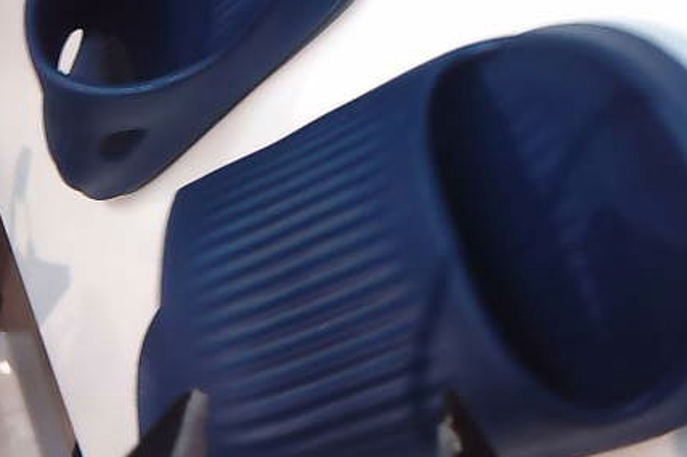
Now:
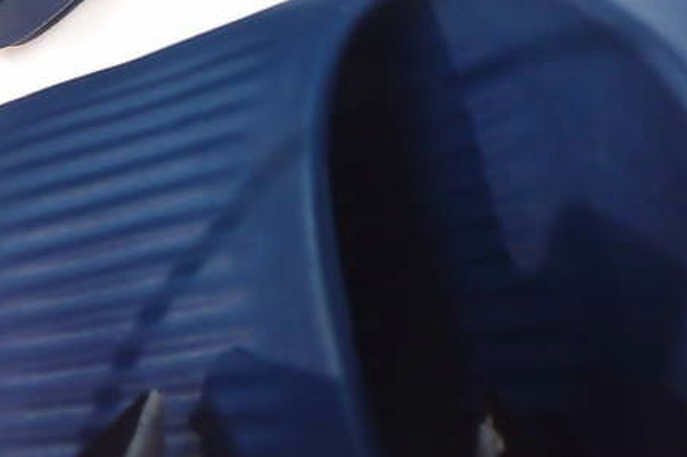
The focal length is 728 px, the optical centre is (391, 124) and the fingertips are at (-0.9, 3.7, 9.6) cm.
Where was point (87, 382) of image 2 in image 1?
[303, 341]
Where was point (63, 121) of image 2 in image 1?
[244, 186]
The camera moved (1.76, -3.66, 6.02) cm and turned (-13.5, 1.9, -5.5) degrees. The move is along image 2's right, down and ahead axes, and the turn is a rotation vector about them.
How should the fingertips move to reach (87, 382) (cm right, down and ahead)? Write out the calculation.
In image 1: (303, 341)
Lens distortion: small
With the camera's turn undone = (303, 341) rotated by (13.5, -1.9, 5.5) degrees = (271, 154)
Parallax in y = 154 − 382 = -228 px
Pixels from centre = 154 − 124 = 30 px
Depth = (focal length × move down − pixels from centre × move ahead) / parallax = (728 × (-3.66) − 30 × 6.02) / (-228) = (-2664.48 − 180.6) / (-228) = -2845.08 / (-228) = 12.5 cm
Right of the camera = (x − centre x) × depth / focal length = (87 − 391) × 12.5 / 728 = -5.2 cm
Down from the camera = (y − centre y) × depth / focal length = (382 − 124) × 12.5 / 728 = 4.4 cm
From the fingertips = (right, down, depth) − fingertips = (-5.2, 4.4, 12.5) − (-0.9, 3.7, 9.6) = (-4.3, 0.7, 2.9) cm
Would closing now pinch that exact spot? no
